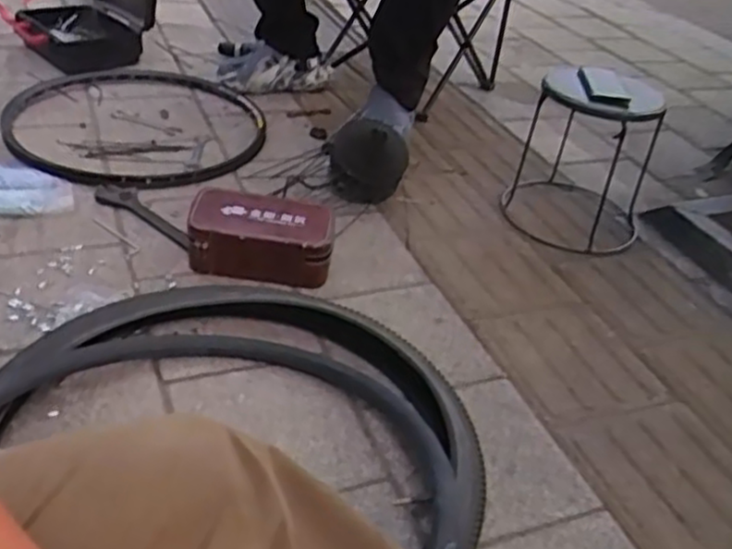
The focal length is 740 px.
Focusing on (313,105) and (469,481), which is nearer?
(469,481)

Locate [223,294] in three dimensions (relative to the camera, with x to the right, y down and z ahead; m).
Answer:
(-0.216, 0.030, 1.114)

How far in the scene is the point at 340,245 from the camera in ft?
4.210

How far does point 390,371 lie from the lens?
104.8 cm

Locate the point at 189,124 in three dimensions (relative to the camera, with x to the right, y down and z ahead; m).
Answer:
(-0.395, -0.335, 1.644)

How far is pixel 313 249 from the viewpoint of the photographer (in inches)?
45.45

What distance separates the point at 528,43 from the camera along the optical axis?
2387mm

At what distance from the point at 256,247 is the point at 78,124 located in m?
0.670

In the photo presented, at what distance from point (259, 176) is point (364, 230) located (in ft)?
0.891

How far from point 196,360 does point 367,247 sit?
0.383 m

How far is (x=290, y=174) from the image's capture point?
57.59 inches

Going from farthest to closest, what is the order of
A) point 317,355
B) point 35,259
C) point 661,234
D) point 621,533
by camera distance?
point 661,234, point 35,259, point 317,355, point 621,533

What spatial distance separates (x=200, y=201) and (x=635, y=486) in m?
0.776

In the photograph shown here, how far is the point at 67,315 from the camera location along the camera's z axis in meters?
1.094

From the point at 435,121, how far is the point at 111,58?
87.2 cm

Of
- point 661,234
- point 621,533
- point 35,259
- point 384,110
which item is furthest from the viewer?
point 384,110

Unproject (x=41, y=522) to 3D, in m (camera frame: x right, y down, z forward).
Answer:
(-0.182, 0.139, 0.413)

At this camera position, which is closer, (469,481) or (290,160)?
(469,481)

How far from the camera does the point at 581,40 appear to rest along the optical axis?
2365 millimetres

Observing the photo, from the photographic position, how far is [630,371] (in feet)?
3.744

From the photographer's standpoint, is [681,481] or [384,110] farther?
[384,110]

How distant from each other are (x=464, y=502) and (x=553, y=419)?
26.2 centimetres

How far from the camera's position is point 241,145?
1577 millimetres
